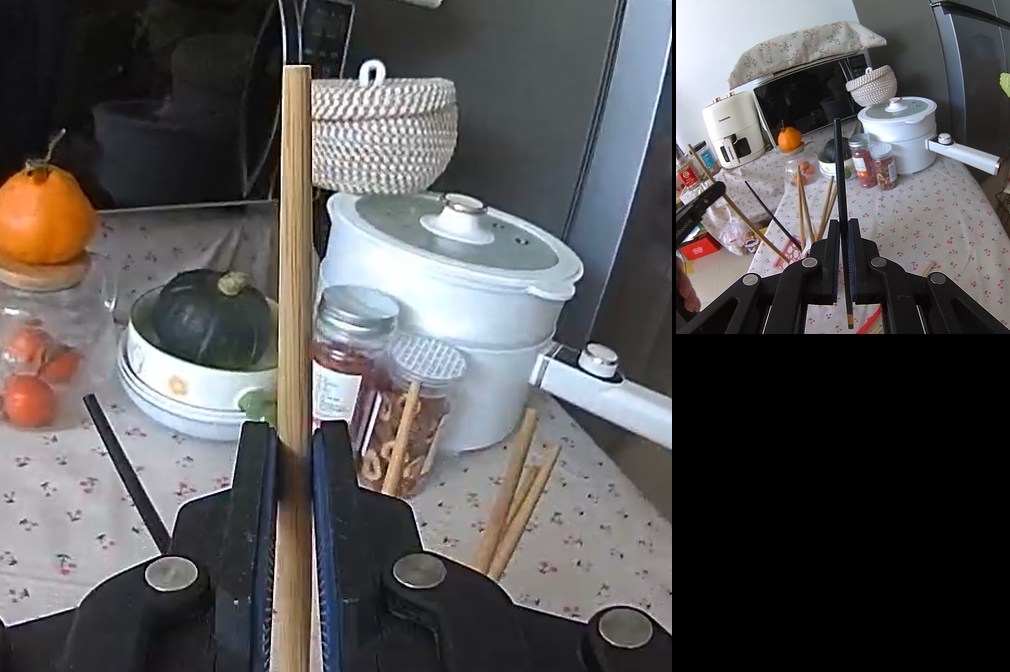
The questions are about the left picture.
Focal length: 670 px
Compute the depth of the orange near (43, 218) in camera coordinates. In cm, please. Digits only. 44
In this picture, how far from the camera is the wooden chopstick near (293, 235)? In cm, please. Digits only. 15
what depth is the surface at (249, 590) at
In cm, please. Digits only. 8
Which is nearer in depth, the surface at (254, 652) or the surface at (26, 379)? surface at (254, 652)
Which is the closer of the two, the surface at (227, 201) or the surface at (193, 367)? surface at (193, 367)
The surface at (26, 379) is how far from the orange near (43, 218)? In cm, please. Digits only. 13
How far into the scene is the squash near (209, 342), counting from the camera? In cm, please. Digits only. 52
